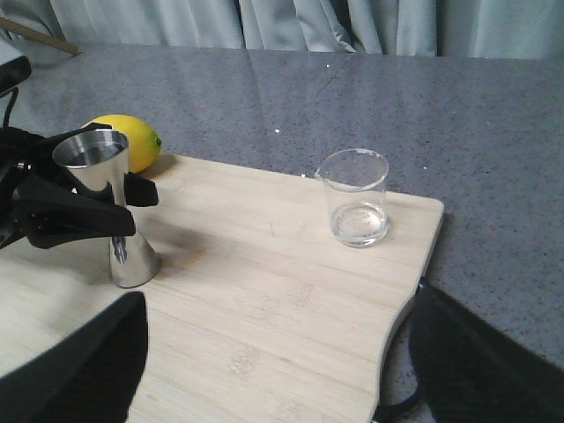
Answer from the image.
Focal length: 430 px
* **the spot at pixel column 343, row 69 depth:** 62.8 centimeters
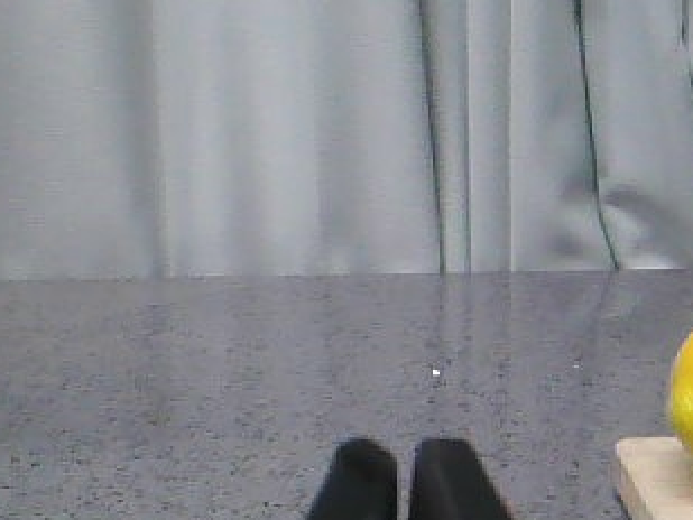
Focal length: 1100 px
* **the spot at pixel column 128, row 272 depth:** 76.5 centimeters
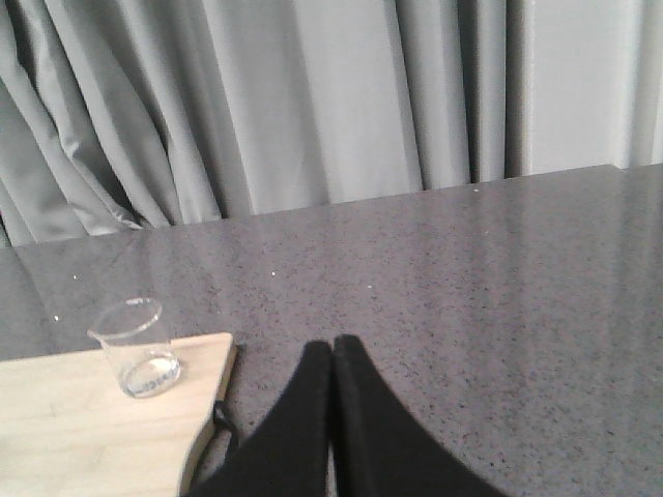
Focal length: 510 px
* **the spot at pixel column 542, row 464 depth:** 30.2 centimeters
